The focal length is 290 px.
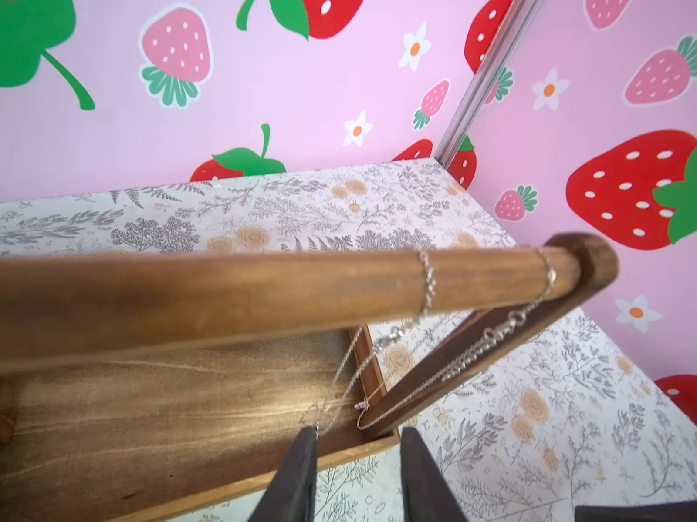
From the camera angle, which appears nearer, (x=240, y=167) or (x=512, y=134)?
(x=240, y=167)

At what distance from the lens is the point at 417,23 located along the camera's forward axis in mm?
447

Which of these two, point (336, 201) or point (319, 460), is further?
point (336, 201)

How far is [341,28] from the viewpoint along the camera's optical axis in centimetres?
39.8

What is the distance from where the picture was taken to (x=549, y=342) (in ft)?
1.331

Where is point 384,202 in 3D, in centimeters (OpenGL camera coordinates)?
(6.3, 9.3, -50.4)

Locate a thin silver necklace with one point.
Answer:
(427, 281)

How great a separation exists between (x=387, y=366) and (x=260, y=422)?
0.453 ft

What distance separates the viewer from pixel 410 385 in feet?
0.633

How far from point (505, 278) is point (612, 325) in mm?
620

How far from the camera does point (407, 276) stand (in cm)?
7.1

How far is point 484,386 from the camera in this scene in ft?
1.102

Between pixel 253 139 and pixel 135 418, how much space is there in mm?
349

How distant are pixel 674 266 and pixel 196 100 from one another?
0.721 m

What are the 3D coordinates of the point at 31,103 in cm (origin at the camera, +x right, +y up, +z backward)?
(-30.1, 14.1, -30.3)

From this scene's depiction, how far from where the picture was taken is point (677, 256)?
1.379 feet

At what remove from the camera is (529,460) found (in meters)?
0.296

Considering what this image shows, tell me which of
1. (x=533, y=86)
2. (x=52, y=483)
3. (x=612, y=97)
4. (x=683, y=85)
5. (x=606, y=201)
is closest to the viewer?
(x=52, y=483)
